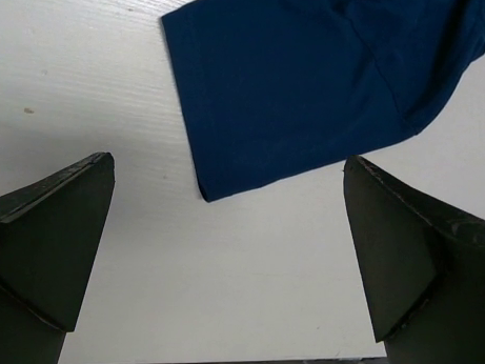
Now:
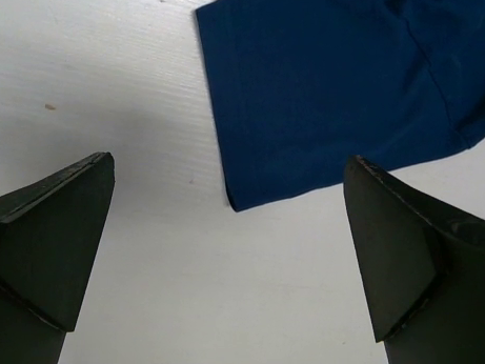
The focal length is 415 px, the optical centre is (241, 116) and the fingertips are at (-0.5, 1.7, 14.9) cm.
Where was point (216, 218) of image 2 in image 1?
[189, 210]
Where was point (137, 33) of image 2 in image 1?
[108, 39]
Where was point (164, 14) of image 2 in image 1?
[133, 21]
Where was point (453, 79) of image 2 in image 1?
[398, 72]
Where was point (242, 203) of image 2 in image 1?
[213, 194]
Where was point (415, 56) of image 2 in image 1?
[361, 53]
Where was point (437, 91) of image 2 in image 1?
[384, 83]
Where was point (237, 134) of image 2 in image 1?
[205, 130]
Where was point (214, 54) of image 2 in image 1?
[180, 56]
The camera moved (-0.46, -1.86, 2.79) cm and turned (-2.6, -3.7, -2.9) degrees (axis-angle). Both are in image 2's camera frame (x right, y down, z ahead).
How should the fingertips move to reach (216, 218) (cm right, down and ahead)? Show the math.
In image 1: (189, 210)
Lens distortion: small
Without the rotation = (189, 210) rotated by (2.6, 3.7, 2.9) degrees = (212, 188)
Parallax in y = 188 - 218 = -30 px
Pixels from centre = 188 - 116 = 72 px
Depth = (focal length * move down - pixels from centre * move ahead) / parallax = (415 * (-1.86) - 72 * 2.79) / (-30) = (-771.9 - 200.88) / (-30) = -972.78 / (-30) = 32.4 cm
Right of the camera = (x - centre x) * depth / focal length = (216 - 241) * 32.4 / 415 = -2.0 cm
Down from the camera = (y - centre y) * depth / focal length = (218 - 116) * 32.4 / 415 = 8.0 cm
From the fingertips = (right, down, depth) - fingertips = (-2.0, 8.0, 32.4) - (-0.5, 1.7, 14.9) = (-1.5, 6.3, 17.5) cm
Between the fingers? no
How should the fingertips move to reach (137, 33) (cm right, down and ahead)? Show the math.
In image 1: (108, 39)
Lens distortion: small
Without the rotation = (108, 39) rotated by (2.6, 3.7, 2.9) degrees = (140, 15)
Parallax in y = 15 - 33 = -18 px
Pixels from centre = 15 - 116 = -101 px
Depth = (focal length * move down - pixels from centre * move ahead) / parallax = (415 * (-1.86) - (-101) * 2.79) / (-18) = (-771.9 - (-281.79)) / (-18) = -490.11 / (-18) = 27.2 cm
Right of the camera = (x - centre x) * depth / focal length = (137 - 241) * 27.2 / 415 = -6.8 cm
Down from the camera = (y - centre y) * depth / focal length = (33 - 116) * 27.2 / 415 = -5.4 cm
From the fingertips = (right, down, depth) - fingertips = (-6.8, -5.4, 27.2) - (-0.5, 1.7, 14.9) = (-6.3, -7.1, 12.3) cm
Between the fingers? no
